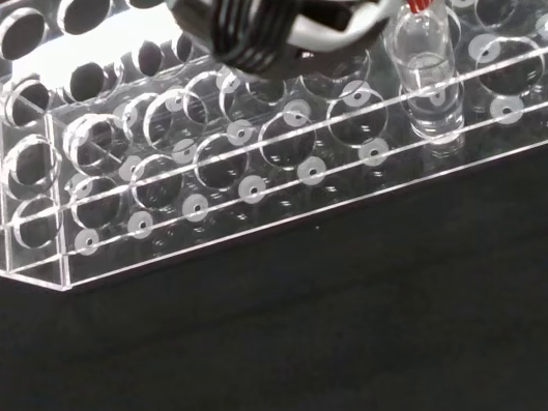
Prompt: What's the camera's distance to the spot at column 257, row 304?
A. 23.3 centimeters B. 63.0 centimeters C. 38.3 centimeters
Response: A

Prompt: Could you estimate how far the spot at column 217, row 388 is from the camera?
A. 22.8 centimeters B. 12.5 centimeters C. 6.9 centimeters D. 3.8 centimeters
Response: A

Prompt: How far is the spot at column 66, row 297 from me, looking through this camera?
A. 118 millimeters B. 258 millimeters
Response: B

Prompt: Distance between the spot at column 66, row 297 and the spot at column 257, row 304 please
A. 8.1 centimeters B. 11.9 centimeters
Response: A

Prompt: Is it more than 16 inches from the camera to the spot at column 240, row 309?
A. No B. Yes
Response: A

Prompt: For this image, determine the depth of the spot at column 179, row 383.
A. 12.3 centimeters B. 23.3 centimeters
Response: B

